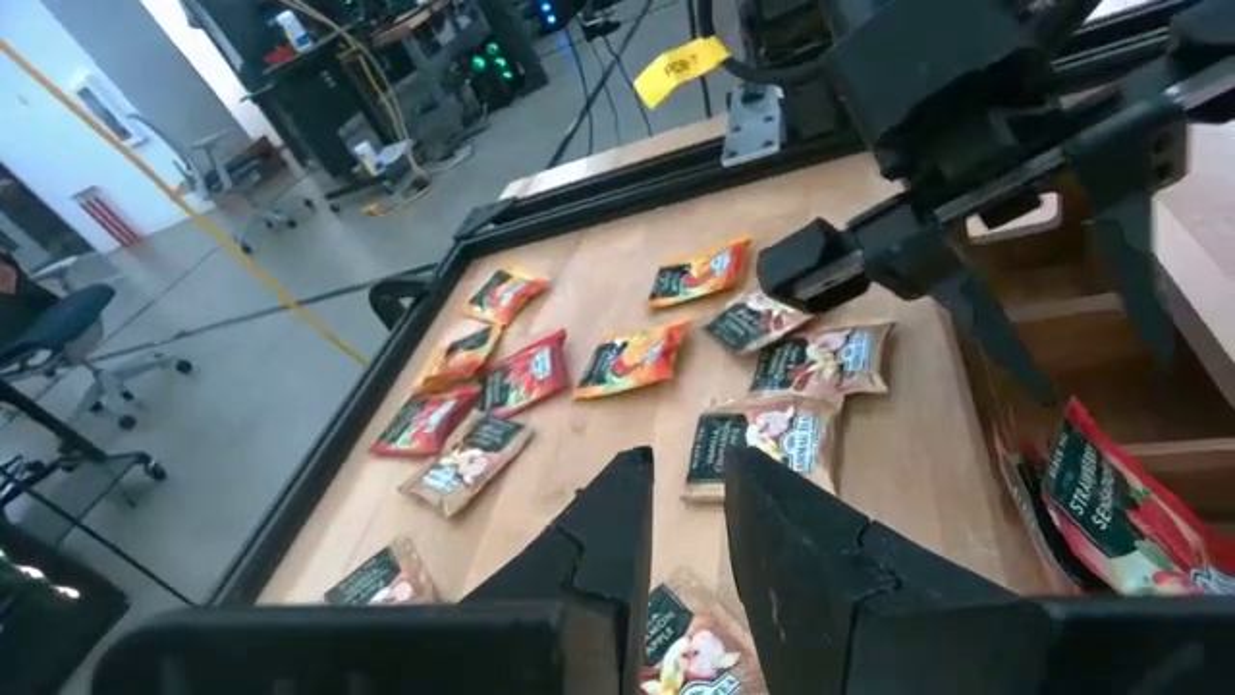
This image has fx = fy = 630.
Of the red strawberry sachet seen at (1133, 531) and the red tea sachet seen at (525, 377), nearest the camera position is the red strawberry sachet.
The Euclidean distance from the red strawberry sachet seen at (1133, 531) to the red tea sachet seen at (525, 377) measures 34.6 centimeters.
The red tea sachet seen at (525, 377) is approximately 6.8 centimeters in width.
